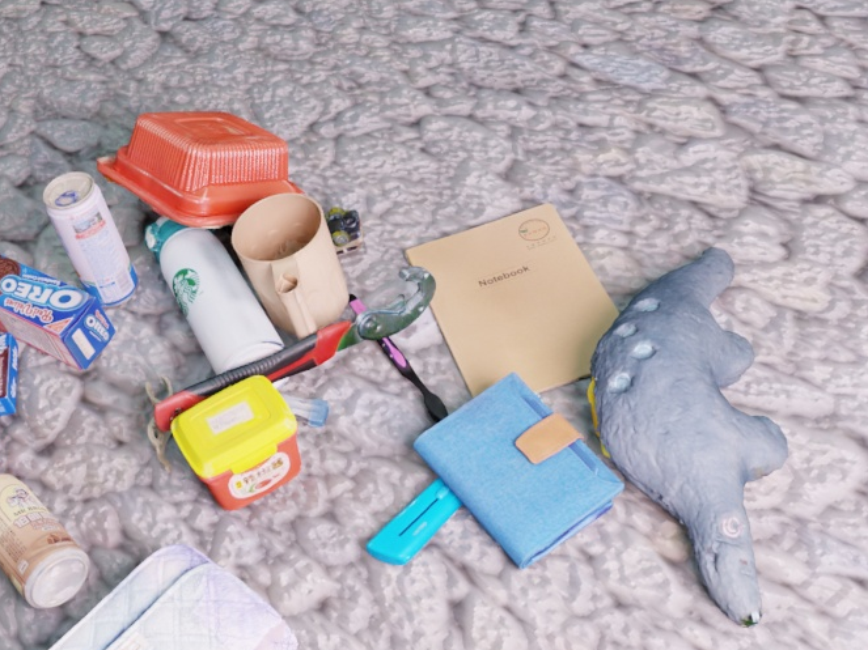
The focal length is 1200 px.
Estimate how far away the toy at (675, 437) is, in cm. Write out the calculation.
Edges: (646, 286), (747, 627)
Actual size across the line of sight ≈ 27.3 cm
Size in the image = sqrt((747 - 646)^2 + (627 - 286)^2) = 356 px
Distance = focal length * actual size / size in the image = 1200 * 27.3 / 356 = 92.0 cm
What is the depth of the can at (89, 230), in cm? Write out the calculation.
Edges: (60, 174), (123, 301)
Actual size across the line of sight ≈ 13.5 cm
Size in the image = sqrt((123 - 60)^2 + (301 - 174)^2) = 142 px
Distance = focal length * actual size / size in the image = 1200 * 13.5 / 142 = 114.1 cm
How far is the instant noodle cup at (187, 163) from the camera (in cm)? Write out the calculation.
Edges: (96, 167), (289, 167)
Actual size across the line of sight ≈ 18.9 cm
Size in the image = 289 - 96 = 193 px
Distance = focal length * actual size / size in the image = 1200 * 18.9 / 193 = 117.5 cm
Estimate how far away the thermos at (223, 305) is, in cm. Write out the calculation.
Edges: (166, 217), (246, 364)
Actual size across the line of sight ≈ 15.5 cm
Size in the image = sqrt((246 - 166)^2 + (364 - 217)^2) = 167 px
Distance = focal length * actual size / size in the image = 1200 * 15.5 / 167 = 111.4 cm
